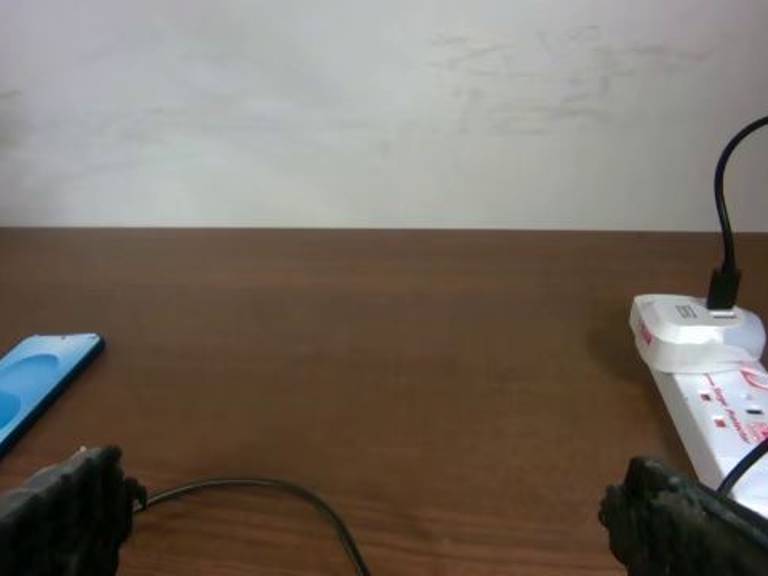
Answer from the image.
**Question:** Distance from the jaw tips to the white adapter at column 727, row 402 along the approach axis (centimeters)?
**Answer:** The white adapter at column 727, row 402 is 18.1 cm ahead.

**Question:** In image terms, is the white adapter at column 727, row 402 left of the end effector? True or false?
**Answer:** False.

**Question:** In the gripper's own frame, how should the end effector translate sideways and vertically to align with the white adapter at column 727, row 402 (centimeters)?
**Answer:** The gripper should go 20.8 cm right and 12.0 cm down.

